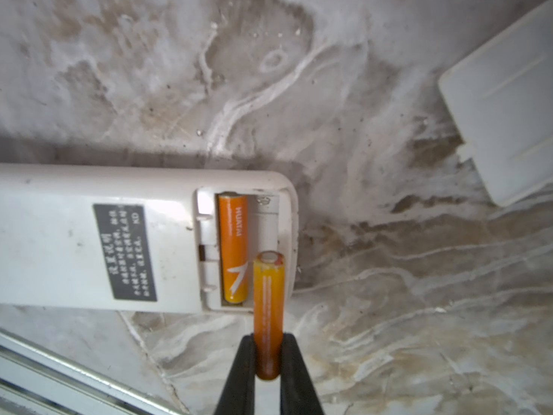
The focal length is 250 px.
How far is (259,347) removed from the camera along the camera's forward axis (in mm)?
86

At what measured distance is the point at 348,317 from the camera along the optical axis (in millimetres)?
115

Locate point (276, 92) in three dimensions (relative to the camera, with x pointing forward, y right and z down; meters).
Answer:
(0.085, 0.000, -0.036)

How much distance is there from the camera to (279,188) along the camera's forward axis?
0.273ft

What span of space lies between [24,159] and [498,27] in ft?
0.568

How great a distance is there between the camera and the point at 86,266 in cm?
9.2

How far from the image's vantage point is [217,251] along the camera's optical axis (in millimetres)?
90

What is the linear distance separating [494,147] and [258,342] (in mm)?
98

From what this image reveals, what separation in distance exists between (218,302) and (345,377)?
0.255ft

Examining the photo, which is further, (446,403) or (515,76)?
(446,403)

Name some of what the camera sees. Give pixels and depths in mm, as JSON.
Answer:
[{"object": "remote", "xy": [29, 234], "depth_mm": 88}, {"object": "loose cover", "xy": [538, 96], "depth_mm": 79}, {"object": "seated battery", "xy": [233, 249], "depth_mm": 89}, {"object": "orange battery", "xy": [268, 292], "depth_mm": 81}]

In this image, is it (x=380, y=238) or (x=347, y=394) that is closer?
(x=380, y=238)

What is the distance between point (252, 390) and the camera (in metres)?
0.072

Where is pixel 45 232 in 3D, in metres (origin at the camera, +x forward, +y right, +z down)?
(0.087, -0.082, 0.008)

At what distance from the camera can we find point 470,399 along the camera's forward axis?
126 mm

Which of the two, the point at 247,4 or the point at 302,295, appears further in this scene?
the point at 302,295

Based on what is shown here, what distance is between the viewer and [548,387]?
0.120 m

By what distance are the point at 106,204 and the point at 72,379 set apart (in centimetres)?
13.4
